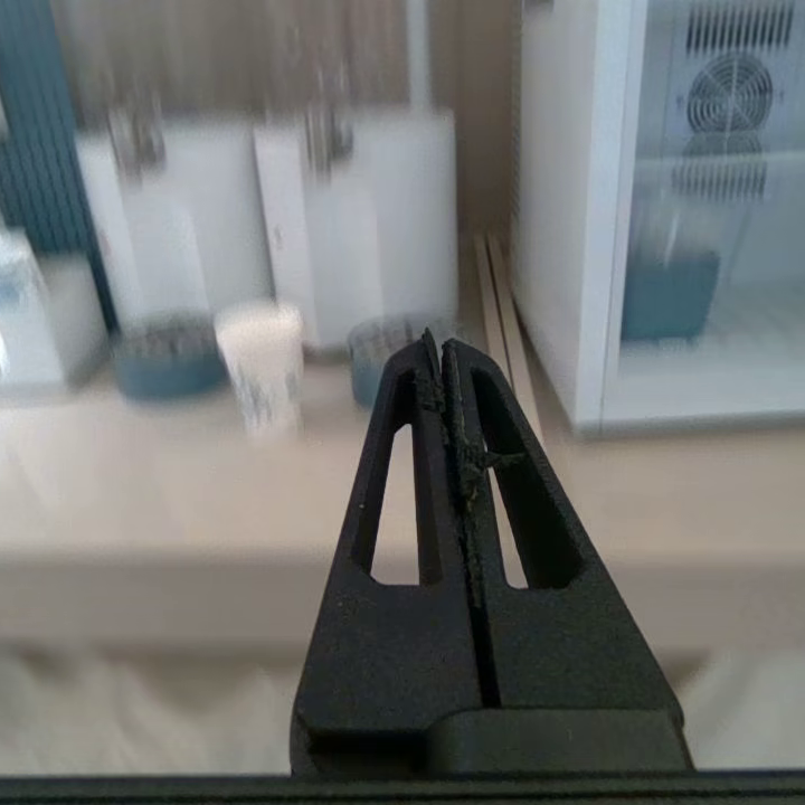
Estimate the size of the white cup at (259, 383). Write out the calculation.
Physical size ~ 12.3 cm
Edge pixels: (257, 302), (261, 438)
Size in pixels = sqrt((261 - 257)**2 + (438 - 302)**2) = 136 px
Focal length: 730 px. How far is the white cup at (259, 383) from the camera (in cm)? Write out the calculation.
Depth = focal length * physical size / size in pixels = 730 * 12.3 / 136 = 66.0 cm
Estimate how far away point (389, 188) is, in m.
0.688
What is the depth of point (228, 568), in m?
0.520
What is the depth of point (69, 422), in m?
0.705
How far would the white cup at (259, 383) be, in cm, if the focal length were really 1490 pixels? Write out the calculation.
Depth = focal length * physical size / size in pixels = 1490 * 12.3 / 136 = 134.8 cm
